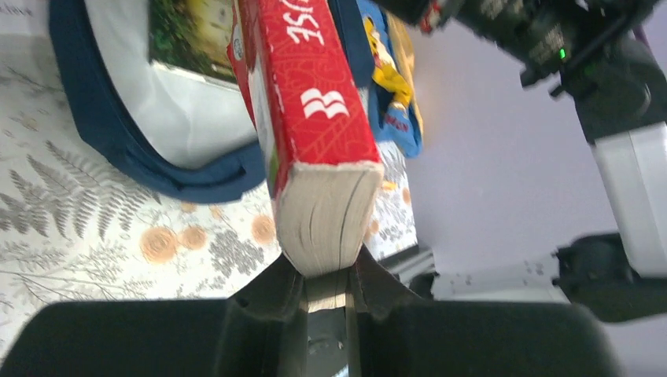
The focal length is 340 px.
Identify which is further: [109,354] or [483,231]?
[483,231]

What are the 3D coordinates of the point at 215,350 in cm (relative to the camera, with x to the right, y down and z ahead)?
(-1.2, 1.6, 3.3)

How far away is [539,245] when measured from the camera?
2.538ft

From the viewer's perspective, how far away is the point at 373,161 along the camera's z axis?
80mm

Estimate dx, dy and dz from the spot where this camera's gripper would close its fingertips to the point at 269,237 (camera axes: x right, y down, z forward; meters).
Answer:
(-0.094, 0.048, 0.343)

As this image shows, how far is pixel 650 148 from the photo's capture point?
0.934ft

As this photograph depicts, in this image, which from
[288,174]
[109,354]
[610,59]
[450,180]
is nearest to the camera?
[109,354]

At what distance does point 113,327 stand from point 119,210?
37.0 cm

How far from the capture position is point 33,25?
11.05 inches

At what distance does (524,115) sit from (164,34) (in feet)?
2.441

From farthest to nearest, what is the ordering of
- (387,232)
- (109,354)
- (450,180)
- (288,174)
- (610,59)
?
1. (450,180)
2. (387,232)
3. (610,59)
4. (288,174)
5. (109,354)

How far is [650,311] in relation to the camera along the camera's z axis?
367mm

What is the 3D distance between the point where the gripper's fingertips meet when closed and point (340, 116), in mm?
75

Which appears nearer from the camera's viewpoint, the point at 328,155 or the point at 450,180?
the point at 328,155

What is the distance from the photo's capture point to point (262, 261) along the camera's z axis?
18.74 inches

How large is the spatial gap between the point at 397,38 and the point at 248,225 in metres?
0.636

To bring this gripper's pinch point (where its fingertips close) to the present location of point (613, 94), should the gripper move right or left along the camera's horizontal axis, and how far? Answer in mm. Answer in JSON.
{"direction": "right", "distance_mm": 223}

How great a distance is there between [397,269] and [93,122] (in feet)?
2.095

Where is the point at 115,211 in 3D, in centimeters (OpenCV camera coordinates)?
(-22.3, 2.0, 34.0)

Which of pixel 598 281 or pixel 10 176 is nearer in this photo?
pixel 10 176

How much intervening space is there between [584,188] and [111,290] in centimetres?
85.1

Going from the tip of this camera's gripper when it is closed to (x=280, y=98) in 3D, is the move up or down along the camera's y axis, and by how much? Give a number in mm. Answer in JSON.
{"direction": "up", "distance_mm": 42}

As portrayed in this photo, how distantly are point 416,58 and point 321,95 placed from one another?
922 millimetres

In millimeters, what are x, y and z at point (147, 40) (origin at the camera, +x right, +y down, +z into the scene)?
(-184, -149, 328)

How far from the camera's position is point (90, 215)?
32.2cm

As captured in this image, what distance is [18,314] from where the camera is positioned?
0.275 meters

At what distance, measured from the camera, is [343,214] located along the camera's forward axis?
0.282 ft
